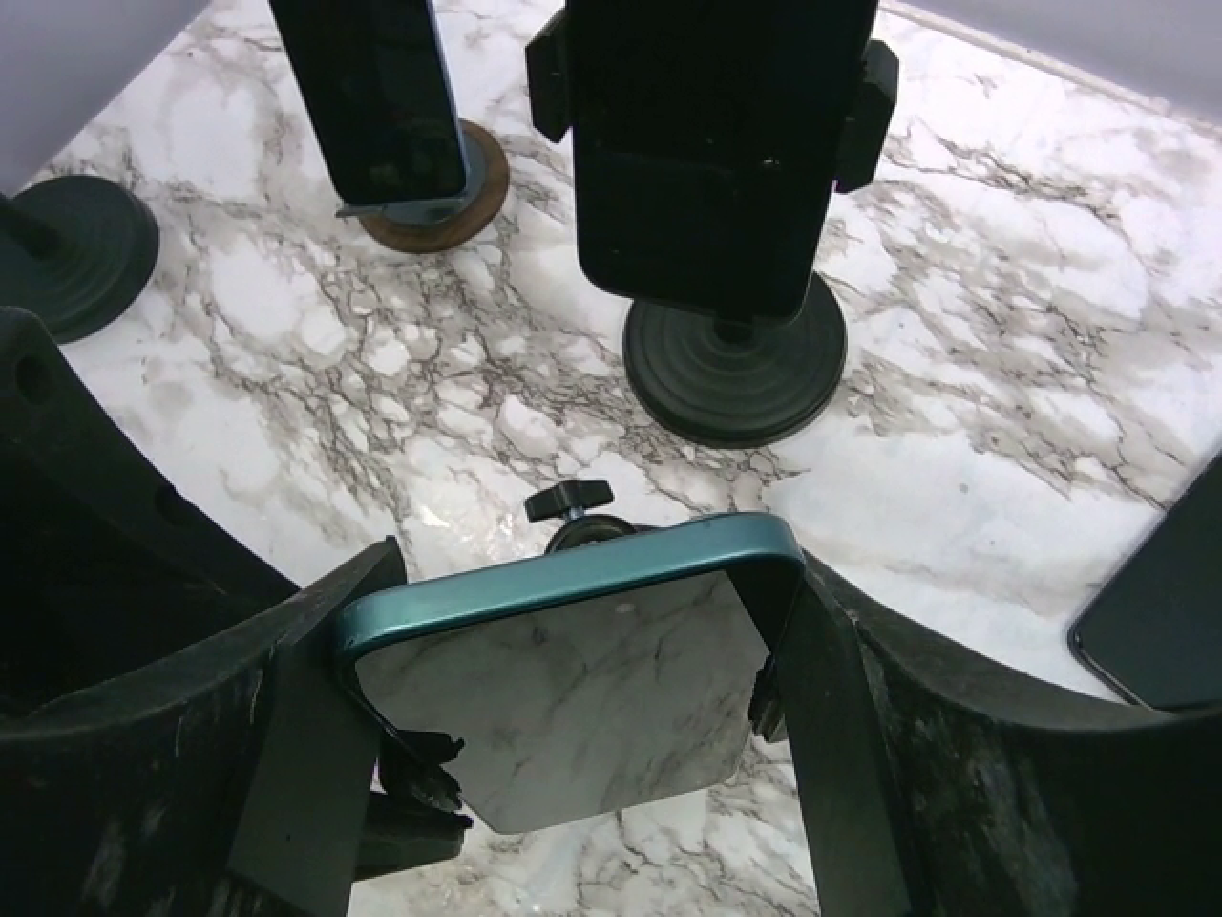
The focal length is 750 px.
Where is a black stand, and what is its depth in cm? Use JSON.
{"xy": [79, 237], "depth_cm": 44.0}
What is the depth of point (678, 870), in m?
0.313
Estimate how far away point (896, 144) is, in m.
0.420
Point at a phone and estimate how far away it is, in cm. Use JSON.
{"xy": [587, 673], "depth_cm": 12.5}
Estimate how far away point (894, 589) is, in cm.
34.1
